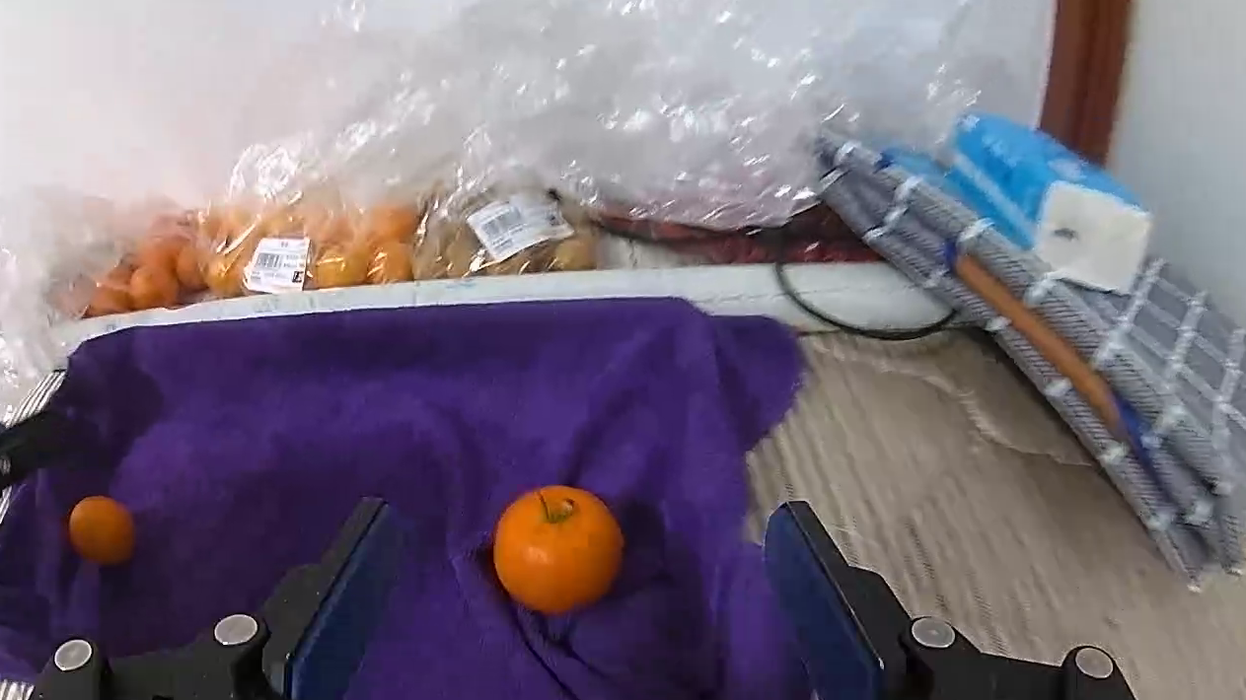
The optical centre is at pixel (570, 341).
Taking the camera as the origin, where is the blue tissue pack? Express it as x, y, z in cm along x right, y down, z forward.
(25.4, -8.4, 24.5)
